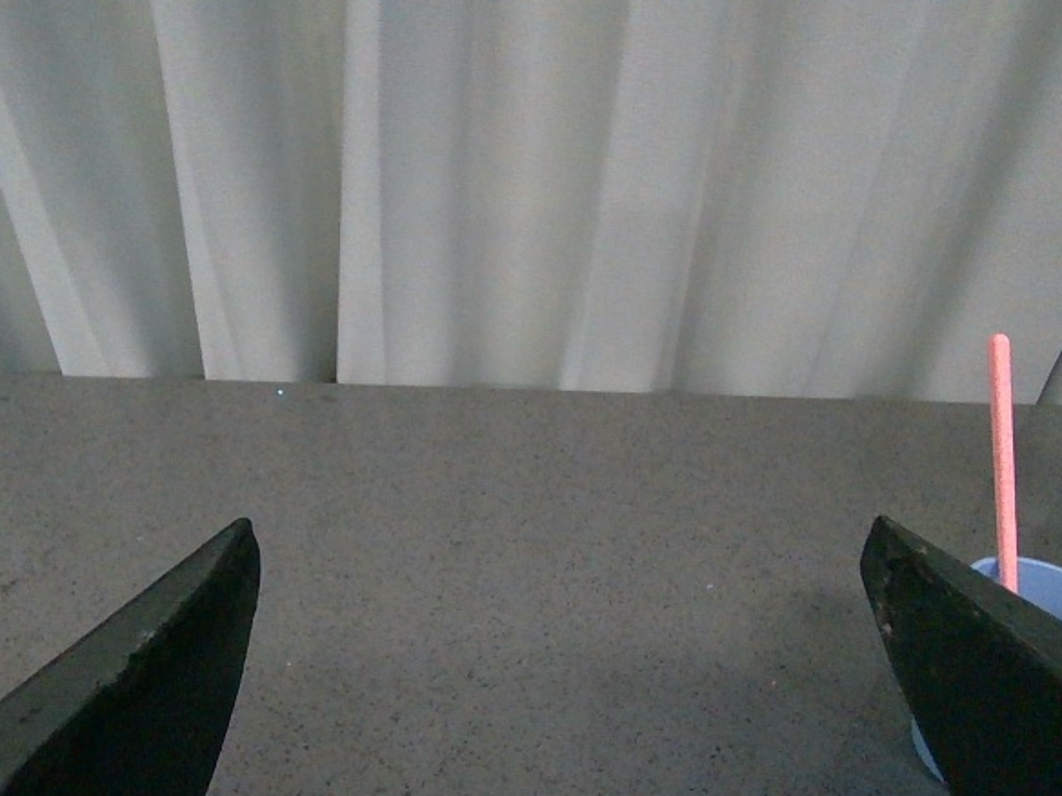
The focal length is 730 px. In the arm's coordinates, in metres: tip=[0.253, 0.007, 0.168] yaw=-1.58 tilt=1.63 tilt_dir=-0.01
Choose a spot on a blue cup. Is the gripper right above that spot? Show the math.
Blue cup: pixel (1041, 580)
Spot straight below the gripper: below the image
Gap right in the image ≈ 0.262 m
Gap up in the image ≈ 0.185 m
Image right, in the arm's axes = (cos(yaw), sin(yaw)) = (cos(-1.58), sin(-1.58)) = (-0.009, -1.000)
Image up, in the arm's axes = (-sin(yaw), cos(yaw)) = (1.000, -0.009)
Move = gap right * image right + gap up * image up = 0.262 * (-0.009, -1.000) + 0.185 * (1.000, -0.009) = (0.183, -0.264) m
New position = tip + move = (0.253, 0.007) + (0.183, -0.264) = (0.436, -0.257) m
Distance to move = sqrt(0.183^2 + (-0.264)^2) = 0.321 m
Lined up (within 0.02 m)? 0.321 >= 0.02, so no
